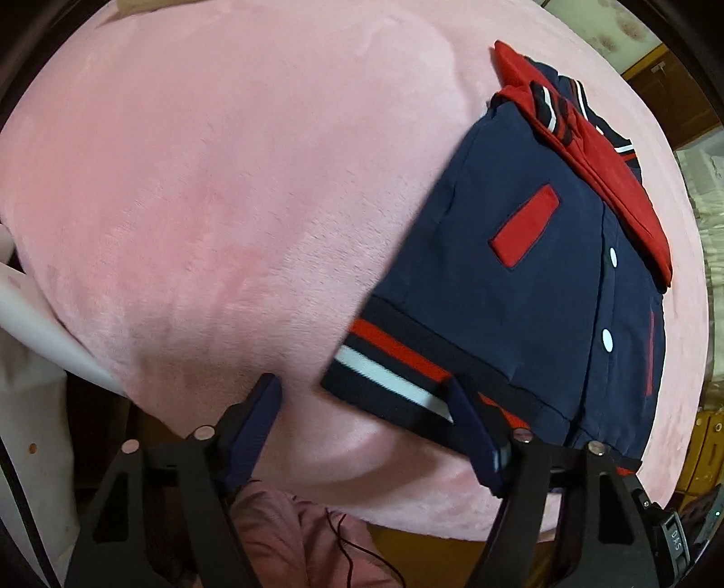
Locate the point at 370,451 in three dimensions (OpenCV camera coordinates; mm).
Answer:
(4, 60, 106)

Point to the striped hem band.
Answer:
[398,362]

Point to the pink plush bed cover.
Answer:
(204, 204)

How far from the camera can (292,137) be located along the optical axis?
4.29 inches

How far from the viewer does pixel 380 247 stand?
0.363 ft

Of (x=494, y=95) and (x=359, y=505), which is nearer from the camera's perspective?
(x=359, y=505)

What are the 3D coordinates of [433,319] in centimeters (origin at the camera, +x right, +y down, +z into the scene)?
(2.9, 0.5, 11.0)

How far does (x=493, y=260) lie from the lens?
0.386 feet

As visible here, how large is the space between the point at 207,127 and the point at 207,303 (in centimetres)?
8.9

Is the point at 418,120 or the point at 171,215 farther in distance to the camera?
the point at 418,120

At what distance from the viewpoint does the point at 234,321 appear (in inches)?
3.86

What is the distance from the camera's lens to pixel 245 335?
9.9 centimetres

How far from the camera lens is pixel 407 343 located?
10.8 cm

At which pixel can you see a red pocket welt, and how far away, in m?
[525, 224], 0.126 m

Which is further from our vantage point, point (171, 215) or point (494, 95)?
point (494, 95)

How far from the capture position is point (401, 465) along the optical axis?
10.8 cm

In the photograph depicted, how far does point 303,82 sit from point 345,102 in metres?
0.030

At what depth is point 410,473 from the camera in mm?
108

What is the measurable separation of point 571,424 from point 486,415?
0.096m

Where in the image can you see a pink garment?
(290, 534)

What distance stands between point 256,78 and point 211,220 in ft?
0.312
